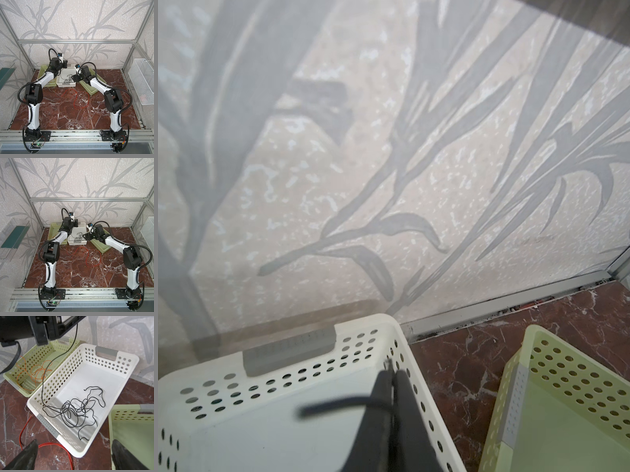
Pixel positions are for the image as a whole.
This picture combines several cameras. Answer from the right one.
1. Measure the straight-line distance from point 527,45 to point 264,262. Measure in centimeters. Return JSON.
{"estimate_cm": 27.0}
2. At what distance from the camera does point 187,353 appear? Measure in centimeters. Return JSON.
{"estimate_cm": 26.5}
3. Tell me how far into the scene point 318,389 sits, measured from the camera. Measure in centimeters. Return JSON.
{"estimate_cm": 28.9}
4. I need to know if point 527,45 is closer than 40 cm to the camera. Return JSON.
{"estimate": true}
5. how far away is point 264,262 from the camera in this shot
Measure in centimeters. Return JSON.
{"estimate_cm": 23.4}
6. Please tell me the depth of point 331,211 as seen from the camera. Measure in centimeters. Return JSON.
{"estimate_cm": 22.9}
